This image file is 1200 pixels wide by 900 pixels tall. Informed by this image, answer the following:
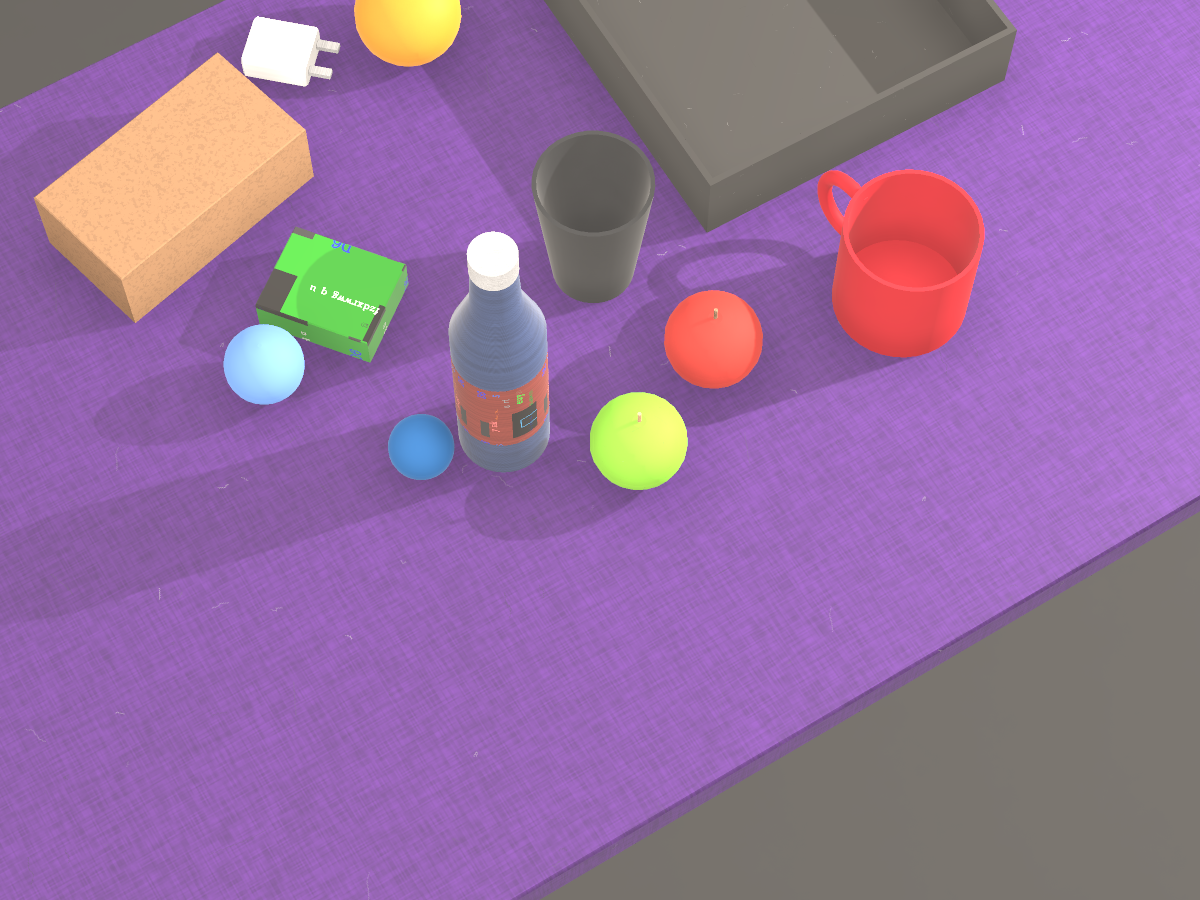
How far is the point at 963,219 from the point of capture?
68.62 inches

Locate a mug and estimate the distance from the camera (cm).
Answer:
[903, 250], 180.3 cm

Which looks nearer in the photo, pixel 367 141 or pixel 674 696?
pixel 674 696

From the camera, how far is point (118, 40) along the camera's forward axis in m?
2.860

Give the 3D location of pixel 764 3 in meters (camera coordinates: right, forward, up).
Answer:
(0.117, 1.893, 0.317)

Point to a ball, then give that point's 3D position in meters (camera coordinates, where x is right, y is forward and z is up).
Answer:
[421, 447], at (-0.114, 1.697, 0.002)

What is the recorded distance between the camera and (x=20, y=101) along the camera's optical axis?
1858 millimetres

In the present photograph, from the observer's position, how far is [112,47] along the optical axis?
9.370 feet

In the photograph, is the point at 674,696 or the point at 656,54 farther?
the point at 656,54

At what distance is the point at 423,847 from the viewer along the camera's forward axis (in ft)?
5.328

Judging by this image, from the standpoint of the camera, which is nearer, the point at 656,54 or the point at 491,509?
the point at 491,509

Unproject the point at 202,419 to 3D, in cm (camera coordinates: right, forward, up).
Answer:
(-26.1, 175.1, 2.0)

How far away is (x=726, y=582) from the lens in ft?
5.581

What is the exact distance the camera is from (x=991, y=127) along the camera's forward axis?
6.074 feet

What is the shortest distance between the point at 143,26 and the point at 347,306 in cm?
121.3

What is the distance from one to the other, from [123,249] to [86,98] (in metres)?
0.174

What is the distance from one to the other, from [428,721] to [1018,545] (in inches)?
15.53

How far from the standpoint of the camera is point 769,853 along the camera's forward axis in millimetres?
2468

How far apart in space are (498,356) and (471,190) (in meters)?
0.260
